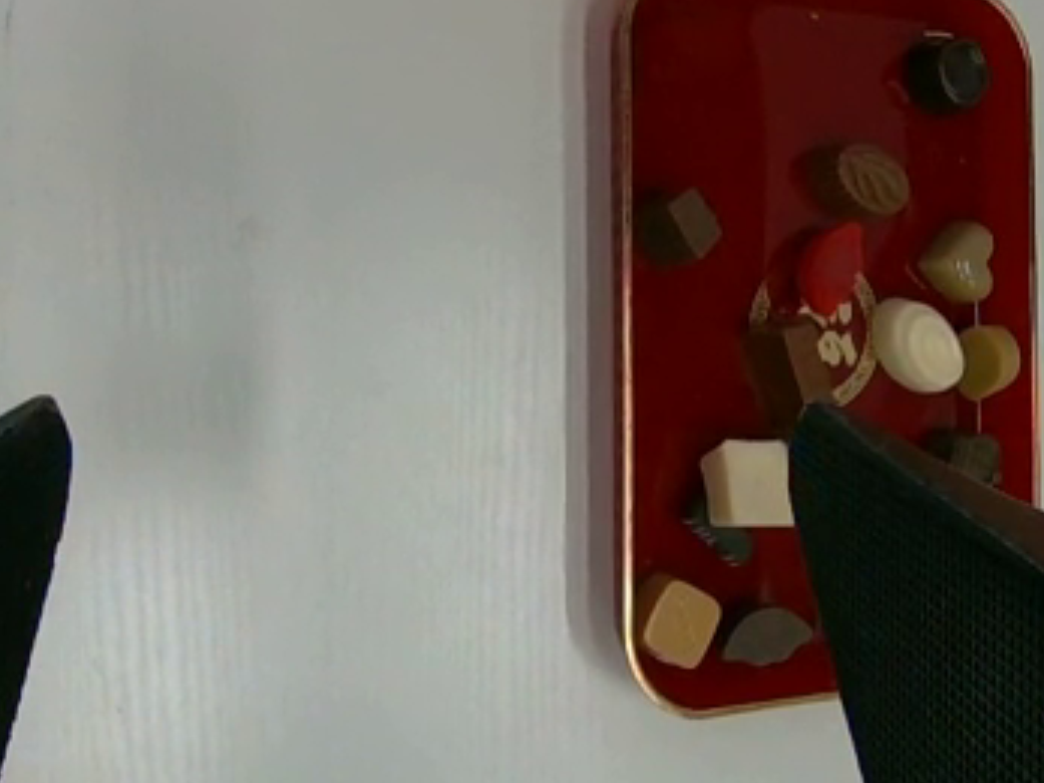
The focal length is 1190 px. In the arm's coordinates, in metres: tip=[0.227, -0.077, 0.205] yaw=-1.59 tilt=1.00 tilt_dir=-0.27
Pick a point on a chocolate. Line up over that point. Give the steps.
Chocolate: at (916, 350)
Spot straight below the gripper: (187, 404)
Offset right in the image ≈ 0.246 m
Offset up in the image ≈ 0.016 m
Image right, in the arm's axes = (cos(yaw), sin(yaw)) = (cos(-1.59), sin(-1.59)) = (-0.019, -1.000)
Image up, in the arm's axes = (-sin(yaw), cos(yaw)) = (1.000, -0.019)
Move = offset right × image right + offset up × image up = 0.246 × (-0.019, -1.000) + 0.016 × (1.000, -0.019) = (0.011, -0.246) m
Goal = tip + move = (0.227, -0.077) + (0.011, -0.246) = (0.238, -0.323) m
Distance to move = √(0.011² + (-0.246)²) = 0.246 m
Lined up before moving (within 0.02 m)? 0.246 ≥ 0.02, so no
